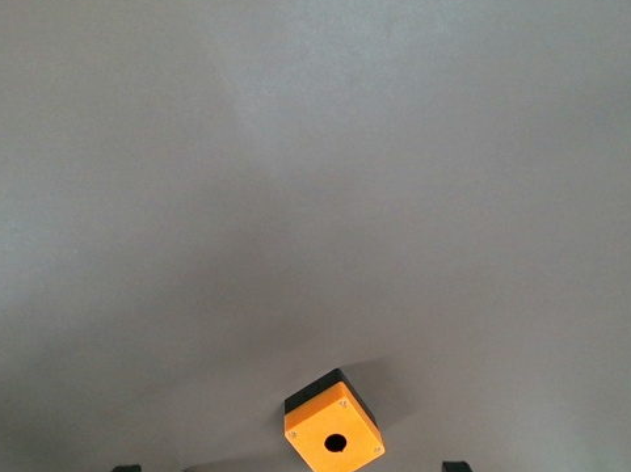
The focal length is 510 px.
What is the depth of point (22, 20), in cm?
42.2
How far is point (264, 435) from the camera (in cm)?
56.2
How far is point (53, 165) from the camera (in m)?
0.459
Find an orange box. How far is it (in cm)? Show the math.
Location: (332, 432)
Endpoints: (305, 388), (356, 470)
Apparent size = √((356 − 305)² + (470 − 388)²) = 97 px
Physical size ≈ 9.7 cm
Distance from the camera = focal length × physical size ÷ apparent size = 510 × 9.7 ÷ 97 = 51.0 cm
